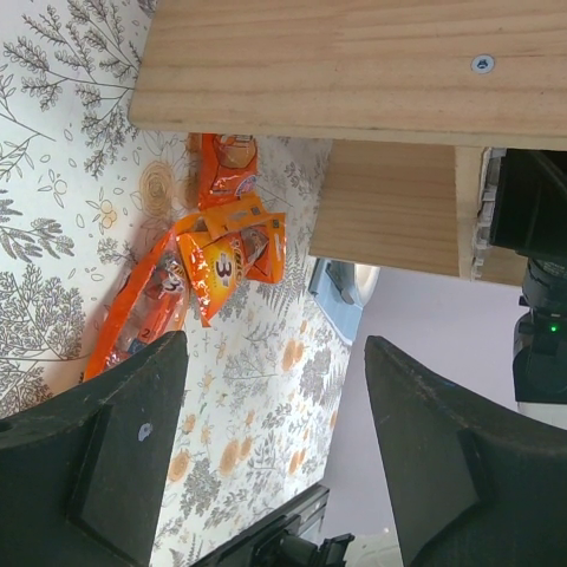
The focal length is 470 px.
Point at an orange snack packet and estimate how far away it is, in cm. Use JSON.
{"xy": [229, 154], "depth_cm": 36.9}
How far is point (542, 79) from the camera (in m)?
0.209
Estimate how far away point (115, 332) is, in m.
0.294
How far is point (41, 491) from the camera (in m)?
0.060
